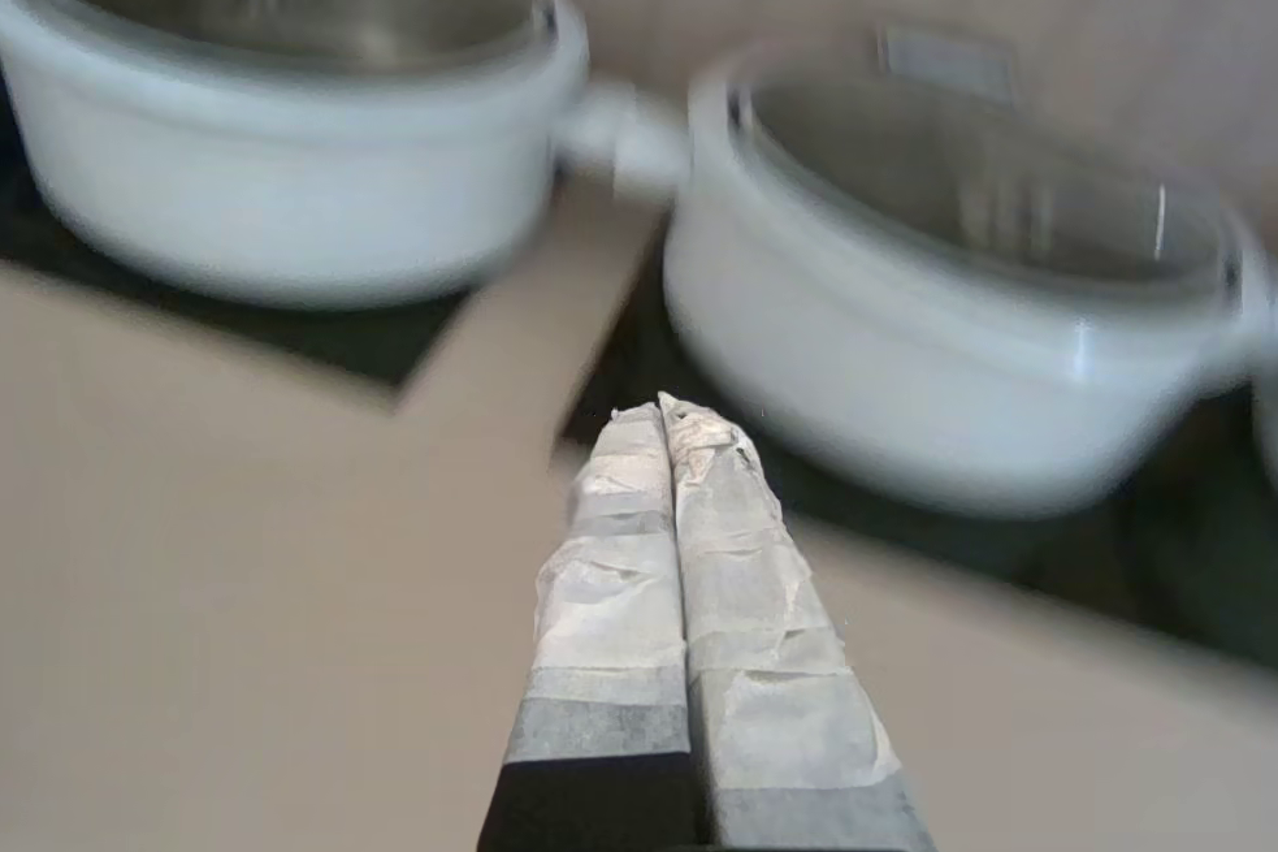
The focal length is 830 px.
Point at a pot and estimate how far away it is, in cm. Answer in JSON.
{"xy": [298, 164], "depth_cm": 39.8}
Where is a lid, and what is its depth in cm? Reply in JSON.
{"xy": [927, 164], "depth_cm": 57.9}
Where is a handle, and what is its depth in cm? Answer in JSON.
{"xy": [622, 134], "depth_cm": 47.9}
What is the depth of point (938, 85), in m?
0.579
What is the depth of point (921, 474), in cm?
42.6
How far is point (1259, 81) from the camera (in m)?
0.561
